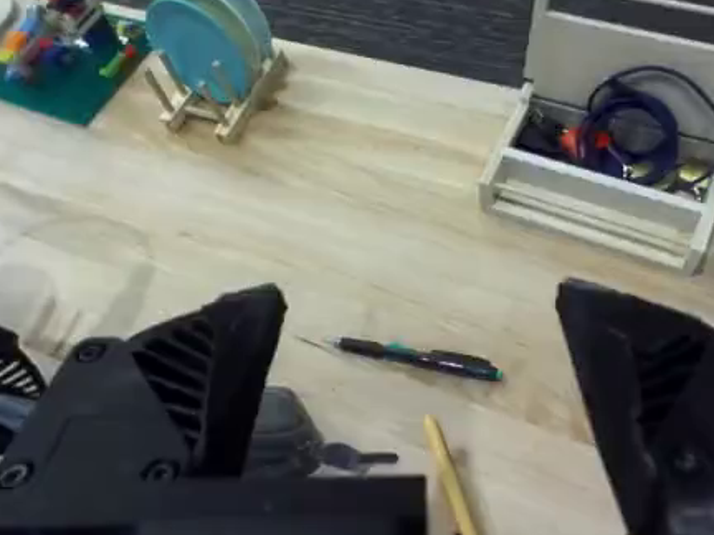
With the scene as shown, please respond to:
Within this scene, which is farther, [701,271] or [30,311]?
[30,311]

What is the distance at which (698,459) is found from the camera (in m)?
0.104

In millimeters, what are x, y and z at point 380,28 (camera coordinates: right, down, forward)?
(81, -789, 1979)

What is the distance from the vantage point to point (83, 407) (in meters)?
0.132

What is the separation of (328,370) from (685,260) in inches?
11.75

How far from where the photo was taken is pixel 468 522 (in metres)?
0.409

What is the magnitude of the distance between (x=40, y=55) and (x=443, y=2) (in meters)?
1.562

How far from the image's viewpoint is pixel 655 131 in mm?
486

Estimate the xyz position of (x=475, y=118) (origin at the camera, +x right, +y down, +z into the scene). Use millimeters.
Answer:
(117, -148, 584)

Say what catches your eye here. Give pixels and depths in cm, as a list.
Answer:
- yellow pen [450,486]: 42.3 cm
- black pen [418,359]: 47.1 cm

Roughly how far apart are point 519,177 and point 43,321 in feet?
1.457

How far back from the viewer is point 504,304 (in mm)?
486

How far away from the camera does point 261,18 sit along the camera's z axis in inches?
23.43

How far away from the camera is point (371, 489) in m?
0.101

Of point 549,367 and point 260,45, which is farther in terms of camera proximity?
point 260,45

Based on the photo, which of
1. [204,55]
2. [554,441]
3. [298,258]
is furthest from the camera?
[204,55]

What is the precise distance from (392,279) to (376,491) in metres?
0.420

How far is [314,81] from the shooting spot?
2.139 feet
